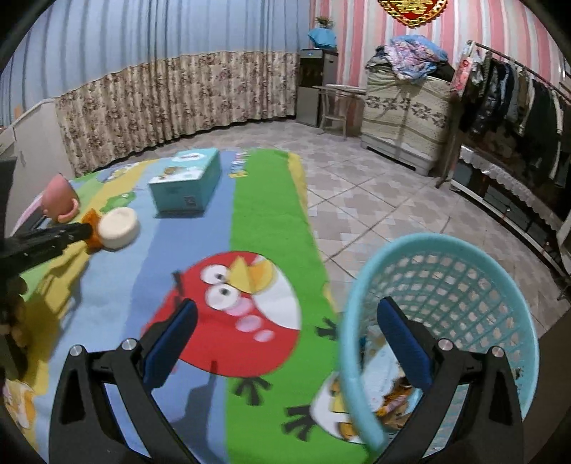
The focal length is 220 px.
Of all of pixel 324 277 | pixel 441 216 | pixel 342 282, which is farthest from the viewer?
pixel 441 216

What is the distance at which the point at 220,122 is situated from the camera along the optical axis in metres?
2.251

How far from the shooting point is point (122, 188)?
0.303 meters

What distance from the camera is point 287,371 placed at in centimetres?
12.8

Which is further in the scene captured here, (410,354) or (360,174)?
(360,174)

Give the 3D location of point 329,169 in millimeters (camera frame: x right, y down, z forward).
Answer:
(311, -465, 1499)

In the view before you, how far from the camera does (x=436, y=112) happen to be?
1221mm

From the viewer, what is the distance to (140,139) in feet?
5.674

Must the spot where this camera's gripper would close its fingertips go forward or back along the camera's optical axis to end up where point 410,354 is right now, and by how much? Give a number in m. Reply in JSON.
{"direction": "back", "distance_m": 0.063}

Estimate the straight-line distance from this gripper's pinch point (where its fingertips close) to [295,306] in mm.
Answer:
45

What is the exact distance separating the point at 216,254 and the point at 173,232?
6.8 centimetres

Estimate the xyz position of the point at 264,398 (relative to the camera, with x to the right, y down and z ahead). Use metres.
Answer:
(-0.014, 0.105, 0.111)

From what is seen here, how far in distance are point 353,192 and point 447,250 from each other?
1.119 meters

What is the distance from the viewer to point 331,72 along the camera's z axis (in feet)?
6.787

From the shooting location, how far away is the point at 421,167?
1.564 meters

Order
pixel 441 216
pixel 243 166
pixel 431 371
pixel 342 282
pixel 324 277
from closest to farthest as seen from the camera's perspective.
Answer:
1. pixel 431 371
2. pixel 324 277
3. pixel 243 166
4. pixel 342 282
5. pixel 441 216

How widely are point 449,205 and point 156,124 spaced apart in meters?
2.708

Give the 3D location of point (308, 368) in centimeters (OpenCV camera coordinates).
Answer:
(1.5, 9.1, 12.9)

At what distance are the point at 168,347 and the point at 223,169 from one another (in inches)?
12.44

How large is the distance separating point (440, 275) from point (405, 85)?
5.931 ft

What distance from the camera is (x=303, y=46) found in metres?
2.059

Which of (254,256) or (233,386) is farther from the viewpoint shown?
(254,256)

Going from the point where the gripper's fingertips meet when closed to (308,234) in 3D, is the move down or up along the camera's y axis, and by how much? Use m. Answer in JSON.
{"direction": "up", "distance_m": 0.036}

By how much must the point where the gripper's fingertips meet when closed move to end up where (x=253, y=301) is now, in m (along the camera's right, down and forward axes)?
(-0.028, 0.018, 0.041)

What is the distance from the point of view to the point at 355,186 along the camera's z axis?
1.325 m

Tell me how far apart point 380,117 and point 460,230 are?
1187 mm

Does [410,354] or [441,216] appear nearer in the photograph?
[410,354]
